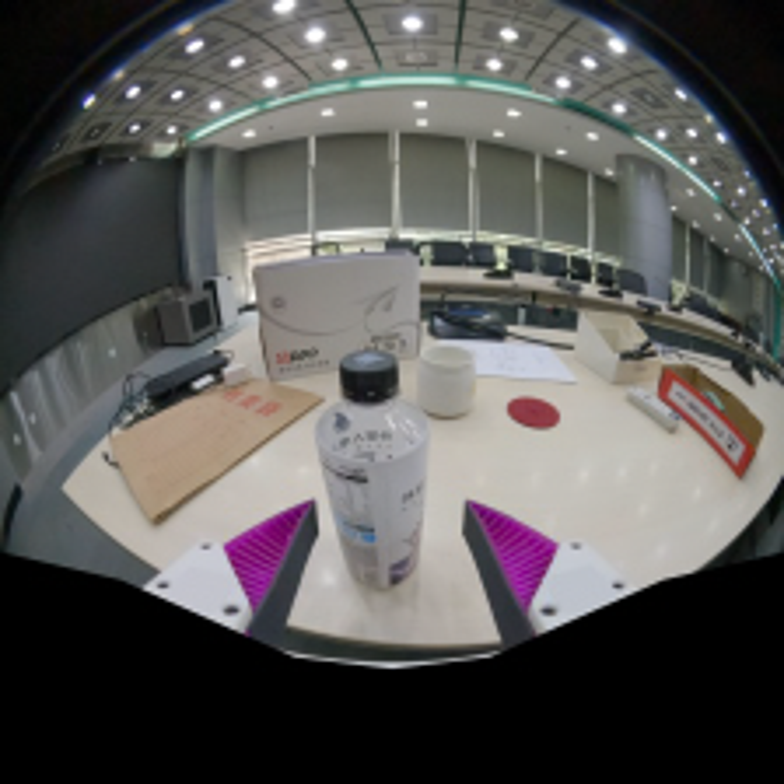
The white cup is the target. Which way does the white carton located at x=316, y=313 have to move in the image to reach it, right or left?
right

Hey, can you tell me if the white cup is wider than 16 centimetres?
no

